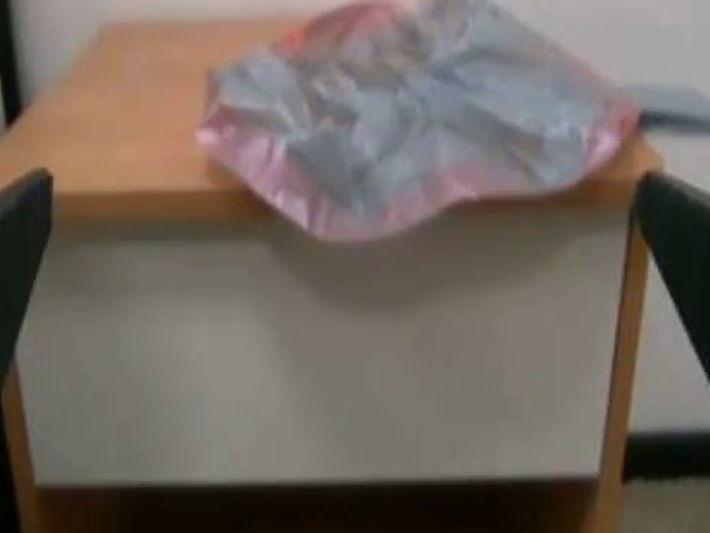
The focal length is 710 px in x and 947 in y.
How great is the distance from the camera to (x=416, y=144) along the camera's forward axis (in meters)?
0.351

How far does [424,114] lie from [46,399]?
0.261m

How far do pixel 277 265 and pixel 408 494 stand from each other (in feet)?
1.334

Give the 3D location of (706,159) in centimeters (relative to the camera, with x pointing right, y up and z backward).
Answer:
(36.5, 8.6, -76.9)

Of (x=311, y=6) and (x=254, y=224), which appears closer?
(x=254, y=224)

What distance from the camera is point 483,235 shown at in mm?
404

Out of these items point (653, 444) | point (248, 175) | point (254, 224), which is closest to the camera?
point (248, 175)

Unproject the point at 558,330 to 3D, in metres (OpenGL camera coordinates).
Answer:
(0.117, -0.027, -0.430)

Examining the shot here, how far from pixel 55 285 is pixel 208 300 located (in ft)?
0.292

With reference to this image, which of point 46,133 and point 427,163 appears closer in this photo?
point 427,163

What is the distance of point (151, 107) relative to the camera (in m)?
0.465

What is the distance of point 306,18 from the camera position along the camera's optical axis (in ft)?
2.220

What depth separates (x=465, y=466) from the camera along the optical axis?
460 millimetres

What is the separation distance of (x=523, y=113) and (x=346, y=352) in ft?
0.474

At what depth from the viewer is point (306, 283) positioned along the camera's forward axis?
40.6 centimetres

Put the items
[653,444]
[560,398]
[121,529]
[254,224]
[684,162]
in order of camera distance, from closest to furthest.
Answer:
[254,224]
[560,398]
[121,529]
[684,162]
[653,444]

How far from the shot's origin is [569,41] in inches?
28.03

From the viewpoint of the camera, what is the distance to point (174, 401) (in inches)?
16.81

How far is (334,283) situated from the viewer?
407 millimetres

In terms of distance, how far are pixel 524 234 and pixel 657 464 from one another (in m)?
0.583

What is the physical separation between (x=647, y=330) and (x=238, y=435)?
566 millimetres

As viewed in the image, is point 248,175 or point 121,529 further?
point 121,529

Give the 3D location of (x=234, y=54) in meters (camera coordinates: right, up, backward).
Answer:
(-0.102, 0.134, -0.573)
